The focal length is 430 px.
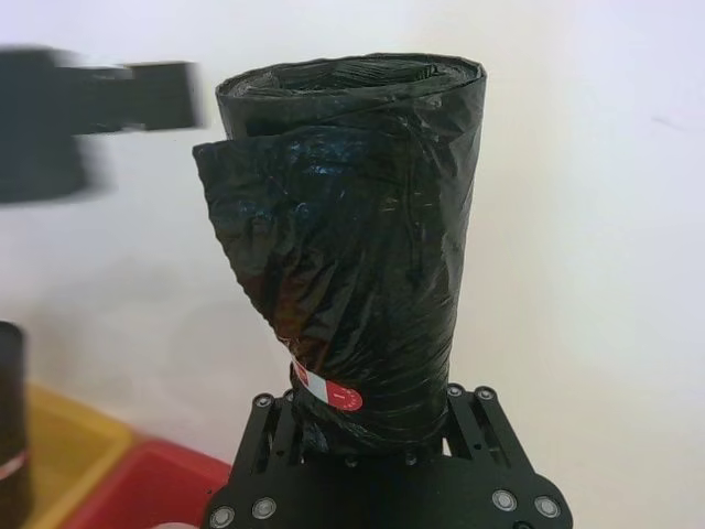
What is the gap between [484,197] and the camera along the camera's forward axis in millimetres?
226

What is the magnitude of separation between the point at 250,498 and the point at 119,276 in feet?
0.778

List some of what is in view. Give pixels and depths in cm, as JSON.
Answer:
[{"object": "garbage bag", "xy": [358, 231], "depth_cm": 7.9}]

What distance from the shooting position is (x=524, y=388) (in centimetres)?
25.8

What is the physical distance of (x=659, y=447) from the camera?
0.252 meters

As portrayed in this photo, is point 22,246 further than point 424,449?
Yes

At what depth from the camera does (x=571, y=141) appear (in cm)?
20.9

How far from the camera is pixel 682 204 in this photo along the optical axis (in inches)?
8.24

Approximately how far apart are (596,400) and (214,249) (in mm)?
246

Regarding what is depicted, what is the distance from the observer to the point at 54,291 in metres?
0.307

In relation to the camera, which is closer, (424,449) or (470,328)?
(424,449)

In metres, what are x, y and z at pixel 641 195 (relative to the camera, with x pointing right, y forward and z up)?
(0.141, 0.211, 0.034)

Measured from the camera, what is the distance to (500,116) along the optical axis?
0.693ft

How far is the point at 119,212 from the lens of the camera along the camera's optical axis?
27.2 centimetres

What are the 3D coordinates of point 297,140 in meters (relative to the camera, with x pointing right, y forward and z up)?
(-0.009, 0.070, 0.020)

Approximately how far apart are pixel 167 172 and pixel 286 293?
202mm

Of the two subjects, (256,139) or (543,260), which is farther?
(543,260)
